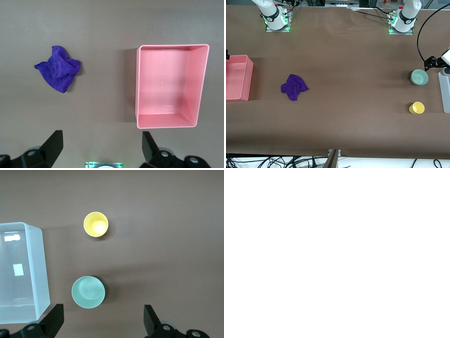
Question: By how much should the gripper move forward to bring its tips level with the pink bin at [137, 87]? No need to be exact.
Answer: 37cm

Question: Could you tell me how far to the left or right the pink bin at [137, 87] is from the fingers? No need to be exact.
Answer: 11cm right

